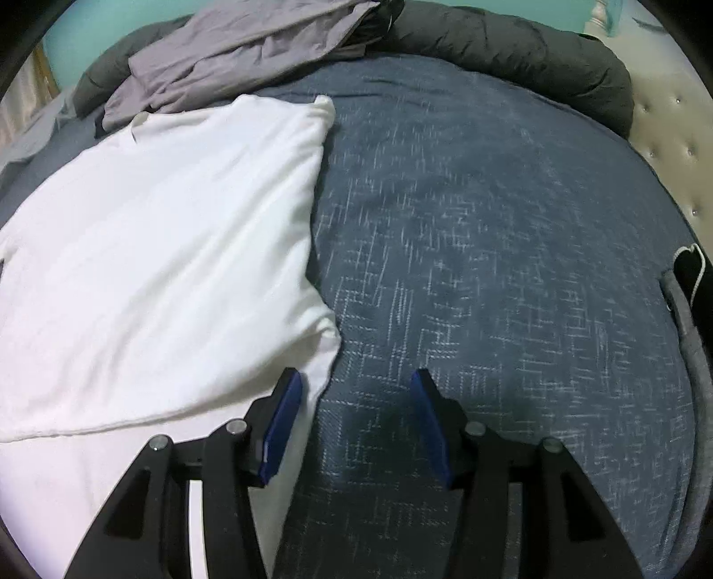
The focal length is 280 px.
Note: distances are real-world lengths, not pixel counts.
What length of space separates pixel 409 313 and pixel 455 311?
0.024 metres

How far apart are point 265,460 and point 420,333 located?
8.8 cm

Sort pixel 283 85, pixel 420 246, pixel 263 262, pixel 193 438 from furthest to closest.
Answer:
pixel 283 85 → pixel 420 246 → pixel 263 262 → pixel 193 438

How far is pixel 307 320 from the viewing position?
11.5 centimetres

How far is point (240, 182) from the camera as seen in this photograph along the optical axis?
0.532 ft

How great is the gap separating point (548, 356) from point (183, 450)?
0.167m

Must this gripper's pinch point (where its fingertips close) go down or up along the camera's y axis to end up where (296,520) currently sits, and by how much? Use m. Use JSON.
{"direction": "down", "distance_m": 0.050}

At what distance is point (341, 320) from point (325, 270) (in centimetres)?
2.9

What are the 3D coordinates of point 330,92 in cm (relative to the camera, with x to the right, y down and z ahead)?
(-3.2, -26.9, 26.8)

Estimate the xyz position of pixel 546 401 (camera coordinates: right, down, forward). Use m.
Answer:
(0.095, 0.048, 0.107)

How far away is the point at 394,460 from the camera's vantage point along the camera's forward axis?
9.9cm

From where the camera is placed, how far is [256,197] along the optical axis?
0.505 feet

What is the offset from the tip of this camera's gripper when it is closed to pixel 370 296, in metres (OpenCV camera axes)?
(0.006, -0.041, 0.006)

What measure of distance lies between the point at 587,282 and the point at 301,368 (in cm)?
19.3

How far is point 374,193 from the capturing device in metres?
0.169

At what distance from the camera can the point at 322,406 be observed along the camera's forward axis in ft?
0.358

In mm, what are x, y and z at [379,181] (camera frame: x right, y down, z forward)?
(17, -86, 176)

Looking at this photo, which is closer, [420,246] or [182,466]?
[182,466]

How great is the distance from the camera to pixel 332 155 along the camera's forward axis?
0.618 feet

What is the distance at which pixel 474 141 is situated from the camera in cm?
22.2

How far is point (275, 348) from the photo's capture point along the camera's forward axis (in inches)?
4.41

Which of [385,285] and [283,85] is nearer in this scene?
[385,285]

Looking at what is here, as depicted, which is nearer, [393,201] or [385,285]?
[385,285]

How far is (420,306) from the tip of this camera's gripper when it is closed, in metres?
0.048

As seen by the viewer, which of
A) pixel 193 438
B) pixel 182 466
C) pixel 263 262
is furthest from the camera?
pixel 263 262

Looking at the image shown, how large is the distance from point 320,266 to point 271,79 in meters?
0.353

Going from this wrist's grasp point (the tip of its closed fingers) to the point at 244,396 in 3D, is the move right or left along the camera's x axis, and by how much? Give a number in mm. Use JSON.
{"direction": "left", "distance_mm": 49}
